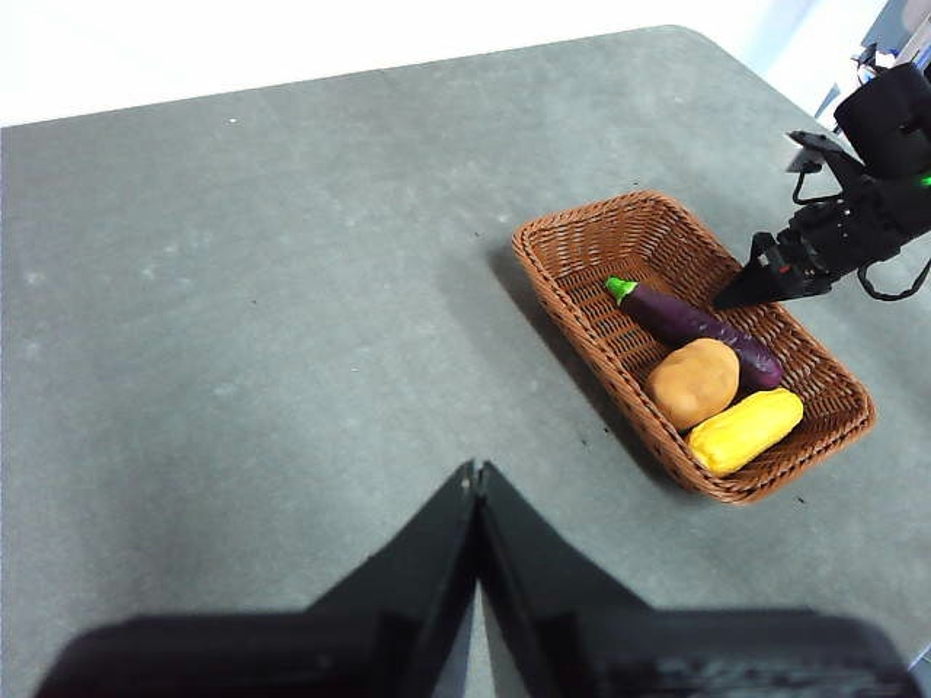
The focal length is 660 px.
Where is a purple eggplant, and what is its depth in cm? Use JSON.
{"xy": [677, 323], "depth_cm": 56.9}
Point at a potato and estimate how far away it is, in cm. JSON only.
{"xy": [693, 384], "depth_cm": 49.8}
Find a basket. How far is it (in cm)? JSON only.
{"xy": [637, 236], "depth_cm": 65.9}
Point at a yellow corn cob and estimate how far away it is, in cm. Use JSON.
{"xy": [729, 439], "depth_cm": 48.0}
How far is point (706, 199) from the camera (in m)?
0.77
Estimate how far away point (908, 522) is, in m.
0.55
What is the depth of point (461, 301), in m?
0.60
